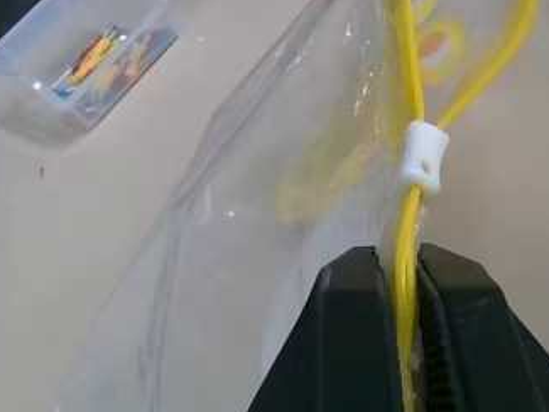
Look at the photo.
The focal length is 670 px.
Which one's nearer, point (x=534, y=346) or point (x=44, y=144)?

Point (x=534, y=346) sits closer.

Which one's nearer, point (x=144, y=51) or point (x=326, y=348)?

Point (x=326, y=348) sits closer.

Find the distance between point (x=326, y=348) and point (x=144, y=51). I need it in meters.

I get 0.378 metres.

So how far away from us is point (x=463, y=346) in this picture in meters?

Depth: 0.068 metres.

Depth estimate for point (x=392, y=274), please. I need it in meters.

Depth: 0.084 metres.

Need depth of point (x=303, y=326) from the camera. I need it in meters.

0.074 metres from the camera.

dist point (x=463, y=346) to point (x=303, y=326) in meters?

Around 0.018 metres.

